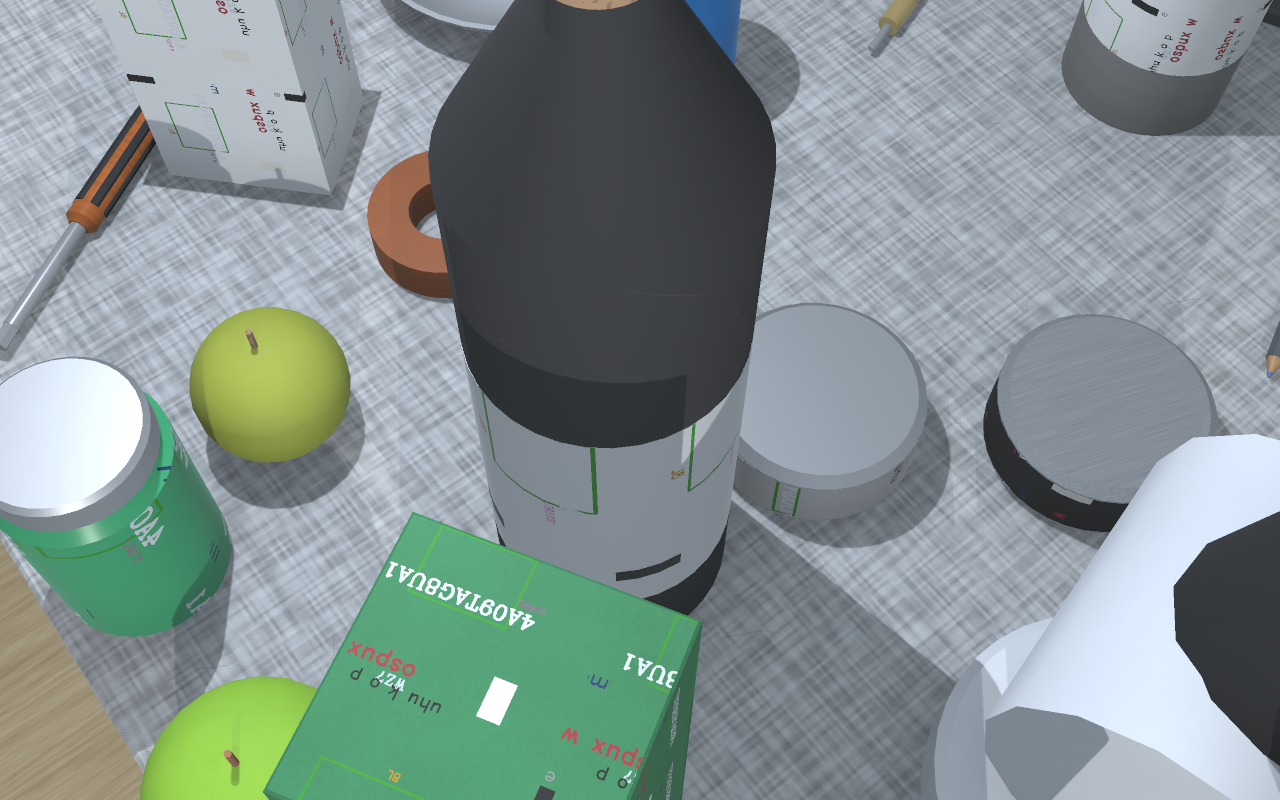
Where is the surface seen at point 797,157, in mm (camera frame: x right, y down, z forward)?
(73, -112, 659)

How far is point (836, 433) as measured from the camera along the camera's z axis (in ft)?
1.790

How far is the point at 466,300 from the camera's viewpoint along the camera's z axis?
0.375 meters

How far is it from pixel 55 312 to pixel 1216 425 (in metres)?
0.480

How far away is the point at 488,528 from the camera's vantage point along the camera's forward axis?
56.3cm

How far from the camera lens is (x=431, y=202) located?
0.637 metres

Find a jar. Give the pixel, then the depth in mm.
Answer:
(106, 498), 455 mm

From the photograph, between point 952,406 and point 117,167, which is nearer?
point 952,406

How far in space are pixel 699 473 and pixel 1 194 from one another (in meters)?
0.386

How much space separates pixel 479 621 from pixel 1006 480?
31.1 centimetres

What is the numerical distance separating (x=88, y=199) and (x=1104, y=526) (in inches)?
17.68

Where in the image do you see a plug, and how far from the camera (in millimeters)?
(893,20), 689 millimeters

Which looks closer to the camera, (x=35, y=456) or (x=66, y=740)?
(x=35, y=456)

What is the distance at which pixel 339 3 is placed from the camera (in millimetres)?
619

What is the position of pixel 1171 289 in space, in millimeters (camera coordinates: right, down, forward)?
(232, -48, 623)

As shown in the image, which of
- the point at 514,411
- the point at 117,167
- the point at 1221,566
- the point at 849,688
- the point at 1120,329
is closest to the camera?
the point at 1221,566

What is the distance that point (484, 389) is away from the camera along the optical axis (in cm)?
41.2

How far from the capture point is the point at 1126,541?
1.285 feet

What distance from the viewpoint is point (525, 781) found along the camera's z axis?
297 millimetres
